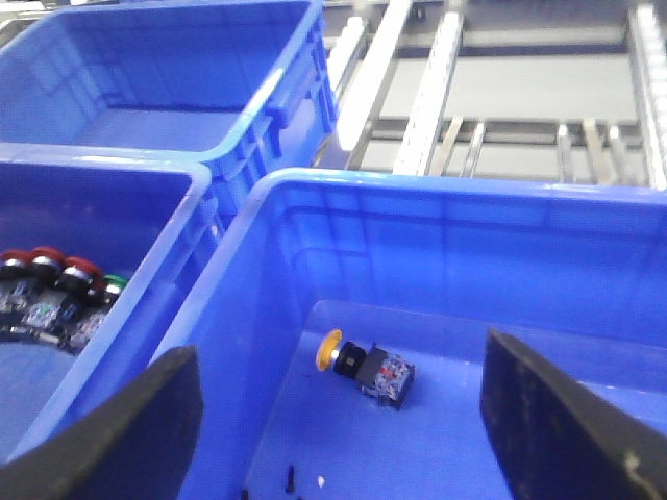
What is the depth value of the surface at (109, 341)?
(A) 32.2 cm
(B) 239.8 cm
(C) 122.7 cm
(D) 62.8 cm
A
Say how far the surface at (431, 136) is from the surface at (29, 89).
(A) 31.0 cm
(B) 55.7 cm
B
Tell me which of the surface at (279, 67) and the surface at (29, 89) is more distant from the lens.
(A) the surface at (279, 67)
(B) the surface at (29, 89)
B
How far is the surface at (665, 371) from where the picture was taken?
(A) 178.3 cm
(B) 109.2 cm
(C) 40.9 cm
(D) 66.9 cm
C
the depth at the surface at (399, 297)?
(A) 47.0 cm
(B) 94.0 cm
A
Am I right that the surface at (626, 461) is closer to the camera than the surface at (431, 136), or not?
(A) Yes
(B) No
A
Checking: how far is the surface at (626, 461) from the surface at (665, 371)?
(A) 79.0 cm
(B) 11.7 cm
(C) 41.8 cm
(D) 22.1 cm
C
